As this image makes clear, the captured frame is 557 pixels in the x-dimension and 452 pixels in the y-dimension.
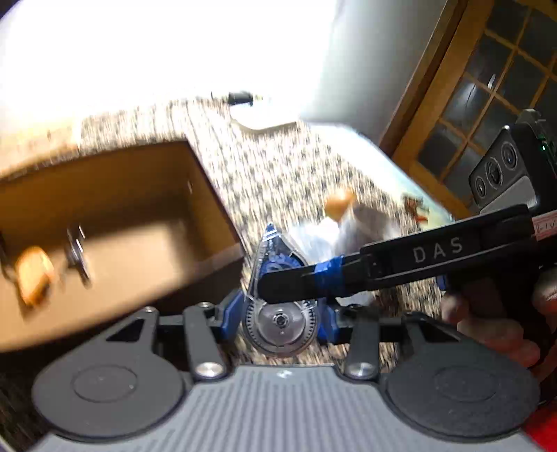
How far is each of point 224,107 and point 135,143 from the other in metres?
0.427

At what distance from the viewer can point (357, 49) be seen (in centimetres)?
82.2

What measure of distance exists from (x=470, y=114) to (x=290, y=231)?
1439 millimetres

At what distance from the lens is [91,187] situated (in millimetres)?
258

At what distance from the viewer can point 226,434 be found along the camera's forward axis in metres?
0.039

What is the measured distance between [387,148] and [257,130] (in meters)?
1.228

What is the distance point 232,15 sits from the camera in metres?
0.503

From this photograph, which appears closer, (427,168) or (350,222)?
(350,222)

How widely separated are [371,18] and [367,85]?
0.342 metres

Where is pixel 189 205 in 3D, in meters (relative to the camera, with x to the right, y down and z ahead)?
(-0.135, -0.035, 0.345)

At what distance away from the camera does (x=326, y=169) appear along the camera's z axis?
0.535m

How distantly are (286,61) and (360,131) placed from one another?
0.678 m

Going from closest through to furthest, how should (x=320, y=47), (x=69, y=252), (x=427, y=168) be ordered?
(x=69, y=252), (x=320, y=47), (x=427, y=168)

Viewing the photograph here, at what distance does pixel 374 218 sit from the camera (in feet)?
1.117

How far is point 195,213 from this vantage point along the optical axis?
0.320 meters

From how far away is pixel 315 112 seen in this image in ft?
3.220

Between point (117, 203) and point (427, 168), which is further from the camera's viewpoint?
point (427, 168)

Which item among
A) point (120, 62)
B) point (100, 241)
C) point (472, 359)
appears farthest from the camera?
point (120, 62)

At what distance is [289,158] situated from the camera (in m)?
0.525

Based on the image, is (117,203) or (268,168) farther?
(268,168)

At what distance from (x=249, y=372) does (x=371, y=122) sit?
1435mm

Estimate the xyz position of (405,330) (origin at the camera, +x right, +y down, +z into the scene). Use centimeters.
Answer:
(4.2, 3.5, 8.0)

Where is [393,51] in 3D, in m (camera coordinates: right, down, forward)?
(0.503, -0.840, 0.925)
